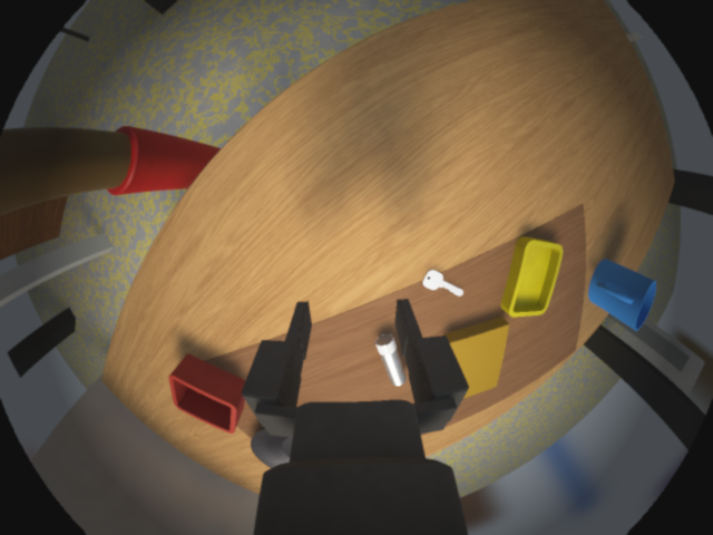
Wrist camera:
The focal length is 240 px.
The estimated distance from the mug located at (616,281) to the key located at (438,282) is 322mm.
The range from the camera to the mug located at (616,281) is 206mm.
In this image, the depth of the key located at (438,282) is roughly 243mm.
The 3D distance between point (584,260) and the battery located at (391,359) comes to 340mm.
